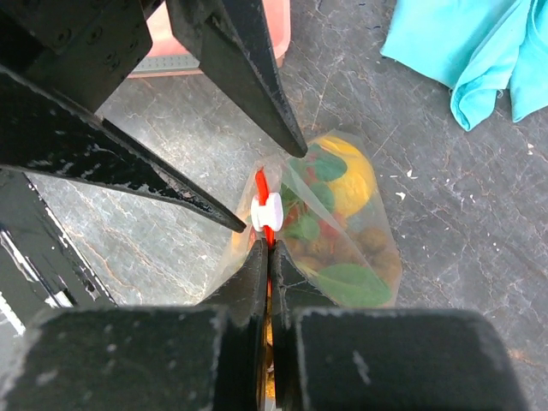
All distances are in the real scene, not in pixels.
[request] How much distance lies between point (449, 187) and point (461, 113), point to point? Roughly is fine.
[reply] Around 79 mm.
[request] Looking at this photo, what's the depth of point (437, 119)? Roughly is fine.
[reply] I'd estimate 354 mm.
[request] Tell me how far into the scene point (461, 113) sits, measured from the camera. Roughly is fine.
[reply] Roughly 326 mm.
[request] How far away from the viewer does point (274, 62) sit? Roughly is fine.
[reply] About 118 mm.
